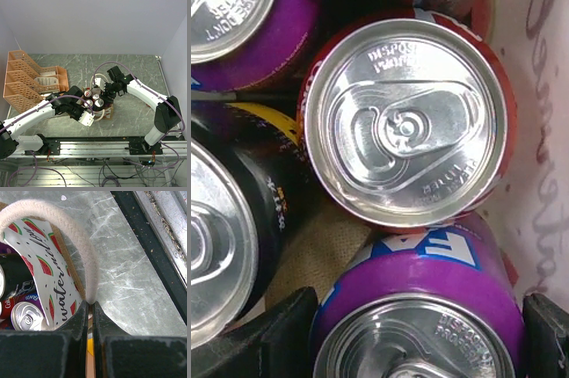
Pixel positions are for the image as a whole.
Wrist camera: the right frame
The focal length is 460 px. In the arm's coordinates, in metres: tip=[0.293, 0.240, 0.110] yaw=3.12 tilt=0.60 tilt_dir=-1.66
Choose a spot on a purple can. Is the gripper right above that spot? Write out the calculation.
Purple can: at (416, 370)
Spot straight below the gripper: (432, 296)
Error right in the image ≈ -0.006 m
Error up in the image ≈ 0.000 m
Image right, in the arm's axes = (cos(yaw), sin(yaw)) = (cos(3.12), sin(3.12)) = (-1.000, 0.022)
Image up, in the arm's axes = (-sin(yaw), cos(yaw)) = (-0.022, -1.000)
Move = error right × image right + error up × image up = -0.006 × (-1.000, 0.022) + 0.000 × (-0.022, -1.000) = (0.006, 0.000) m
Target = tip + move = (0.293, 0.240) + (0.006, 0.000) = (0.299, 0.240) m
Length of the move = √(0.006² + 0.000²) = 0.006 m
Lined up (within 0.02 m)? 0.006 < 0.02, so yes
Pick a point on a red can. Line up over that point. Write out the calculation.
Red can: at (404, 126)
Spot straight below the gripper: (432, 296)
Error right in the image ≈ -0.008 m
Error up in the image ≈ 0.055 m
Image right, in the arm's axes = (cos(yaw), sin(yaw)) = (cos(3.12), sin(3.12)) = (-1.000, 0.022)
Image up, in the arm's axes = (-sin(yaw), cos(yaw)) = (-0.022, -1.000)
Move = error right × image right + error up × image up = -0.008 × (-1.000, 0.022) + 0.055 × (-0.022, -1.000) = (0.007, -0.055) m
Target = tip + move = (0.293, 0.240) + (0.007, -0.055) = (0.300, 0.185) m
Length of the move = √(0.007² + (-0.055)²) = 0.055 m
Lined up before the move (within 0.02 m)? 0.055 ≥ 0.02, so no
